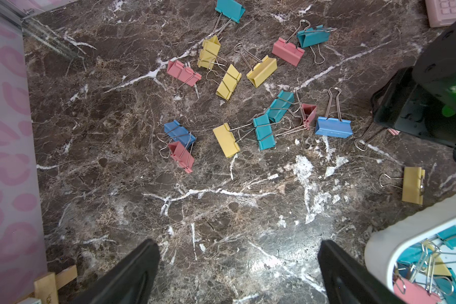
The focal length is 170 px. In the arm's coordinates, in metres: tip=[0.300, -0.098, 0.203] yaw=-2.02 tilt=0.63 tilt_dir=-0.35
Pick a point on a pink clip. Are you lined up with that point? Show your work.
Pink clip: pixel (286, 51)
Where the gripper would land, going straight down: (246, 203)
Gap right in the picture: about 0.071 m
Gap up in the picture: about 0.239 m
Picture right, in the arm's axes = (cos(yaw), sin(yaw)) = (cos(-2.02), sin(-2.02)) = (-0.434, -0.901)
Picture up, in the arm's axes = (-sin(yaw), cos(yaw)) = (0.901, -0.434)
Move = gap right * picture right + gap up * picture up = 0.071 * (-0.434, -0.901) + 0.239 * (0.901, -0.434) = (0.185, -0.168) m
Goal = tip + move = (0.300, -0.098) + (0.185, -0.168) = (0.485, -0.266) m
Length of the move = sqrt(0.185^2 + (-0.168)^2) = 0.250 m
Lined up (within 0.02 m)? 0.250 >= 0.02, so no
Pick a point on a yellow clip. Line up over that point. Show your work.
Yellow clip: pixel (224, 135)
Where the gripper would land, going straight down: (246, 203)
Gap right in the picture: about -0.036 m
Gap up in the picture: about 0.104 m
Picture right, in the arm's axes = (cos(yaw), sin(yaw)) = (cos(-2.02), sin(-2.02)) = (-0.434, -0.901)
Picture up, in the arm's axes = (-sin(yaw), cos(yaw)) = (0.901, -0.434)
Move = gap right * picture right + gap up * picture up = -0.036 * (-0.434, -0.901) + 0.104 * (0.901, -0.434) = (0.109, -0.013) m
Goal = tip + move = (0.300, -0.098) + (0.109, -0.013) = (0.409, -0.111) m
Length of the move = sqrt(0.109^2 + (-0.013)^2) = 0.110 m
Lined up already (within 0.02 m)? 0.110 >= 0.02, so no
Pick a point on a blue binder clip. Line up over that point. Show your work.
Blue binder clip: pixel (330, 127)
Where the gripper would land, going straight down: (246, 203)
Gap right in the picture: about 0.134 m
Gap up in the picture: about 0.113 m
Picture right, in the arm's axes = (cos(yaw), sin(yaw)) = (cos(-2.02), sin(-2.02)) = (-0.434, -0.901)
Picture up, in the arm's axes = (-sin(yaw), cos(yaw)) = (0.901, -0.434)
Move = gap right * picture right + gap up * picture up = 0.134 * (-0.434, -0.901) + 0.113 * (0.901, -0.434) = (0.044, -0.170) m
Goal = tip + move = (0.300, -0.098) + (0.044, -0.170) = (0.344, -0.268) m
Length of the move = sqrt(0.044^2 + (-0.170)^2) = 0.176 m
Lined up already (within 0.02 m)? 0.176 >= 0.02, so no
